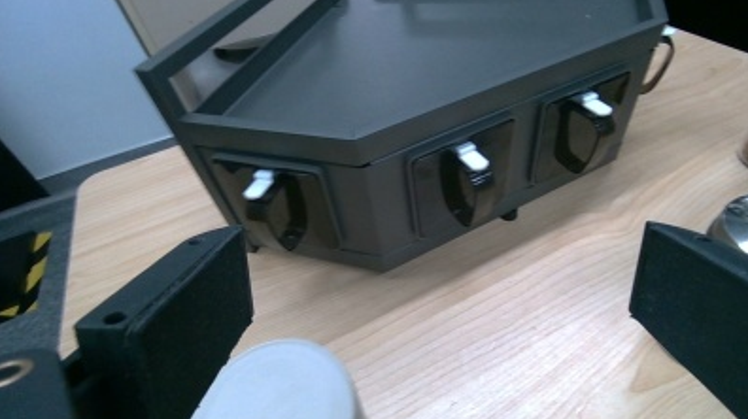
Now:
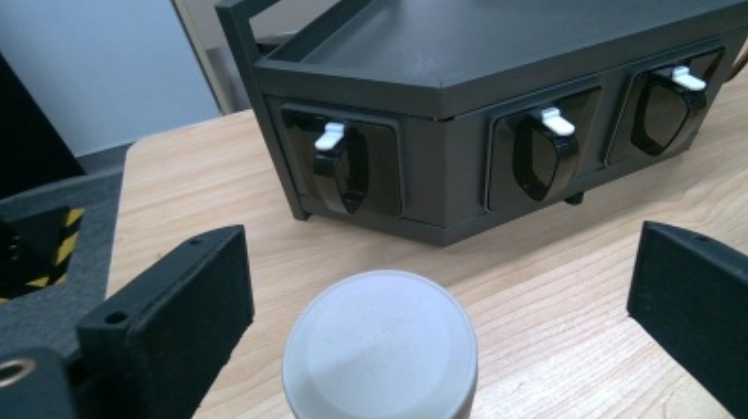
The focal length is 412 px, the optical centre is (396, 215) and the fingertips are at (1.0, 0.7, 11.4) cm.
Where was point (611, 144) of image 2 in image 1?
[534, 166]
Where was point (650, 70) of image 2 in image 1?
[561, 99]
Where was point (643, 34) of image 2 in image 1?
[549, 69]
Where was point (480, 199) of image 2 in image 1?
[412, 228]
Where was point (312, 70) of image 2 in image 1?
[236, 125]
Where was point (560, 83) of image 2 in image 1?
[473, 120]
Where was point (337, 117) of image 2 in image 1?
[265, 166]
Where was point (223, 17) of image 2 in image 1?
[145, 81]
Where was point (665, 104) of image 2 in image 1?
[583, 126]
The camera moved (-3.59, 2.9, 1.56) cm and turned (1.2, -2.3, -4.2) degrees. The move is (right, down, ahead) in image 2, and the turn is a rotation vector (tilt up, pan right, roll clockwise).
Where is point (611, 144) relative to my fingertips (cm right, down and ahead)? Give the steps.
In image 1: (534, 166)
Lens distortion: small
Corrected for the turn = (534, 166) rotated by (-1.2, 2.3, 4.2) degrees = (555, 185)
Parallax in x = 555 - 611 = -56 px
Pixels from centre = 555 - 396 = 159 px
Depth = (focal length * move right - pixels from centre * move ahead) / parallax = (412 * (-3.59) - 159 * 1.56) / (-56) = (-1479.08 - 248.04) / (-56) = -1727.12 / (-56) = 30.8 cm
Right of the camera = (x - centre x) * depth / focal length = (611 - 396) * 30.8 / 412 = 16.1 cm
Down from the camera = (y - centre y) * depth / focal length = (144 - 215) * 30.8 / 412 = -5.3 cm
Offset = (right, down, depth) - fingertips = (16.1, -5.3, 30.8) - (1.0, 0.7, 11.4) = (15.1, -6.0, 19.4) cm
Would closing now pinch that exact spot? no
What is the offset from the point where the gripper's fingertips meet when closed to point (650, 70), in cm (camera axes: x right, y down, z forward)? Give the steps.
In image 1: (561, 99)
Lens distortion: small
Corrected for the turn = (561, 99) rotated by (-1.2, 2.3, 4.2) degrees = (587, 119)
Parallax in x = 587 - 650 = -63 px
Pixels from centre = 587 - 396 = 191 px
Depth = (focal length * move right - pixels from centre * move ahead) / parallax = (412 * (-3.59) - 191 * 1.56) / (-63) = (-1479.08 - 297.96) / (-63) = -1777.04 / (-63) = 28.2 cm
Right of the camera ~ 17.5 cm
Down from the camera ~ -10.1 cm
Offset = (right, down, depth) - fingertips = (17.5, -10.1, 28.2) - (1.0, 0.7, 11.4) = (16.5, -10.8, 16.8) cm
Would closing now pinch that exact spot? no
